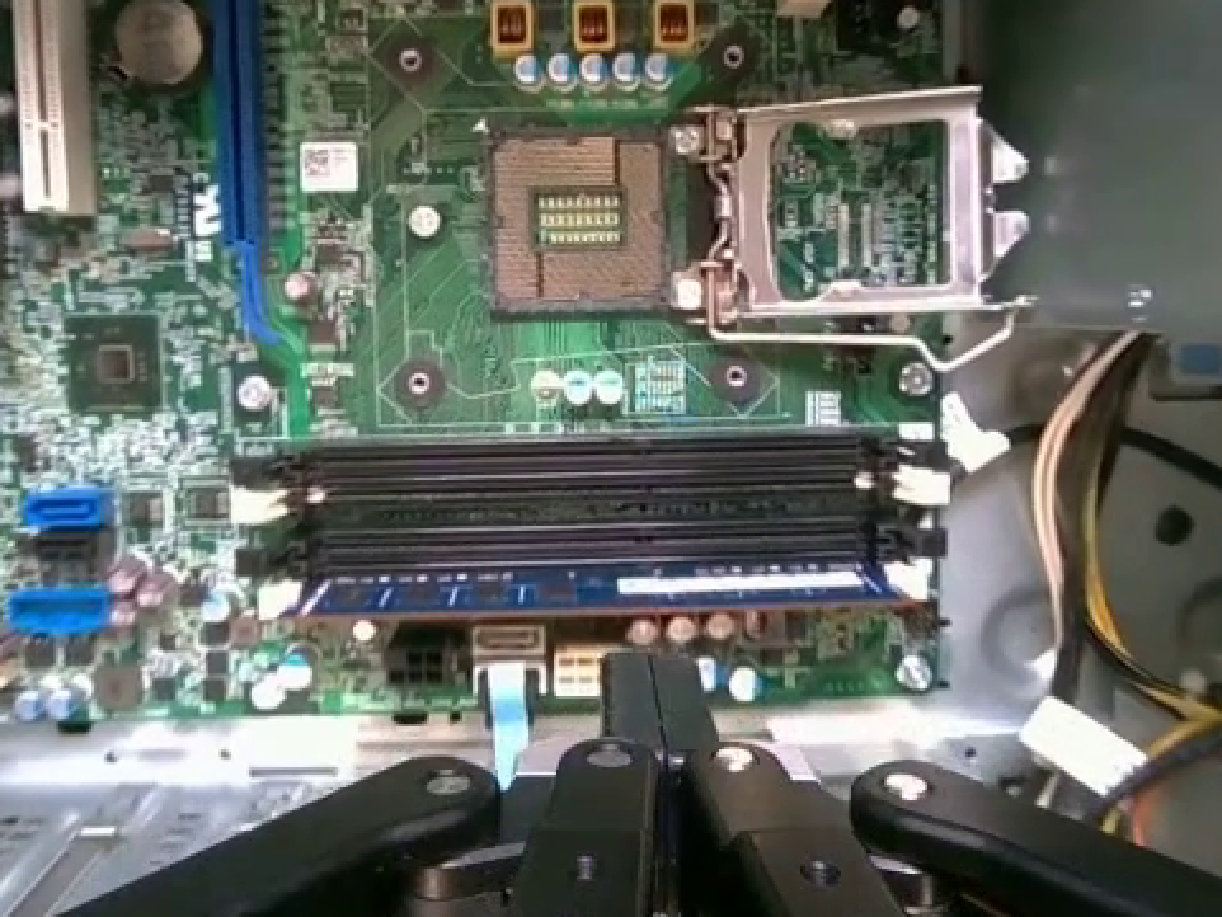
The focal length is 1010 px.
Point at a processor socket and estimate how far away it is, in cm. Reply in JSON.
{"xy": [577, 222], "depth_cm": 23.6}
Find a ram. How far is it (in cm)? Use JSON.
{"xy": [603, 588], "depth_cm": 22.3}
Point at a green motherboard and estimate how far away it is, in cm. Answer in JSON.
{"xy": [453, 262], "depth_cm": 23.7}
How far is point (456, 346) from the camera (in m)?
0.238
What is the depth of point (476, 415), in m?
0.239
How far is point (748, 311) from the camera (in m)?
0.231
